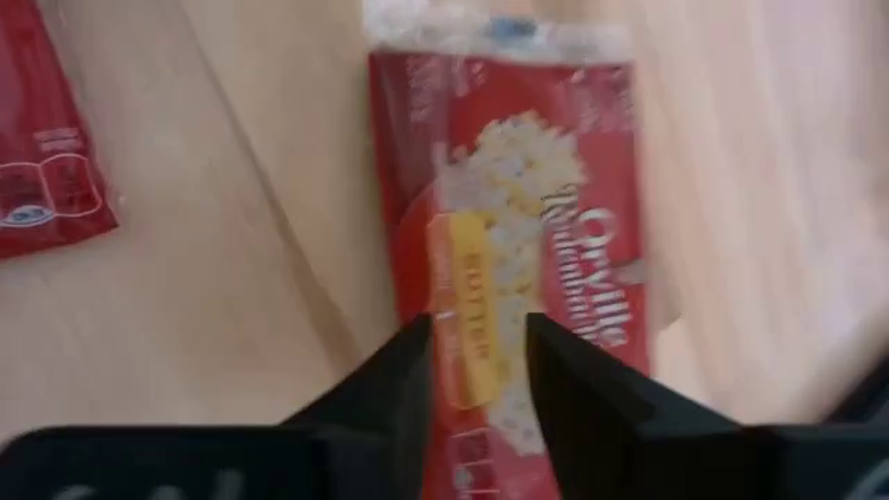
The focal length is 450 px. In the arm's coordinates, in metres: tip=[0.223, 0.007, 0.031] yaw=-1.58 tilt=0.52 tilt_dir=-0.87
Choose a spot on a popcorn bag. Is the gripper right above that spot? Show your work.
Popcorn bag: at (535, 264)
Where the gripper would land: (436, 310)
Offset right in the image: about 0.035 m
Offset up in the image: about 0.013 m
Image right, in the arm's axes = (cos(yaw), sin(yaw)) = (cos(-1.58), sin(-1.58)) = (-0.009, -1.000)
Image up, in the arm's axes = (-sin(yaw), cos(yaw)) = (1.000, -0.009)
Move = offset right * image right + offset up * image up = 0.035 * (-0.009, -1.000) + 0.013 * (1.000, -0.009) = (0.013, -0.035) m
Goal = tip + move = (0.223, 0.007) + (0.013, -0.035) = (0.236, -0.028) m
Length of the move = sqrt(0.013^2 + (-0.035)^2) = 0.037 m
Lined up (within 0.02 m)? 0.037 >= 0.02, so no
